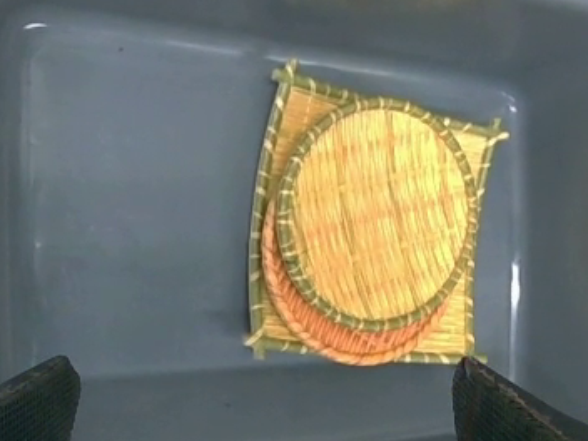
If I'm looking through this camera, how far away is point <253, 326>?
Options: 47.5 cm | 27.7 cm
47.5 cm
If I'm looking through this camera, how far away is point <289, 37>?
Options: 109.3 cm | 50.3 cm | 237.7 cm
50.3 cm
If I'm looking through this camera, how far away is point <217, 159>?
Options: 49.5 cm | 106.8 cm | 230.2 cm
49.5 cm
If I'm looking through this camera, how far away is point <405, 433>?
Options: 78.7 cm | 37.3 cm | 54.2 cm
54.2 cm
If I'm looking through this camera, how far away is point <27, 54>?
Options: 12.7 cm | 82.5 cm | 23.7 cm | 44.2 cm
44.2 cm
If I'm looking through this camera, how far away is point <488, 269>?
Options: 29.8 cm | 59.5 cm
59.5 cm
